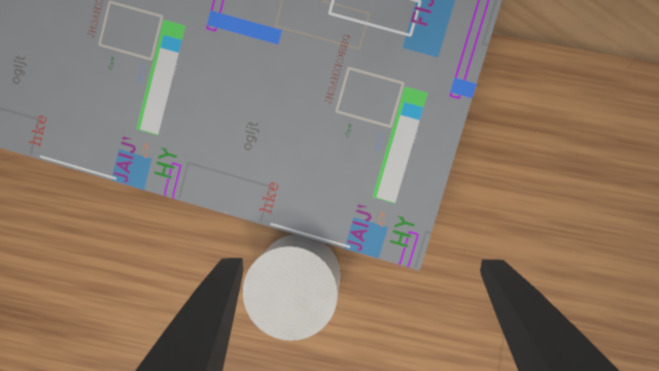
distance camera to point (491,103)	19.5 centimeters
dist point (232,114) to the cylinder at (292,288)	6.8 centimeters
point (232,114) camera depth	18.0 centimeters
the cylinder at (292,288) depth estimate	17.7 centimeters
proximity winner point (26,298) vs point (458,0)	point (458,0)
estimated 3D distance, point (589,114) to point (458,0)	7.2 centimeters
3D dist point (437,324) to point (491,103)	9.4 centimeters
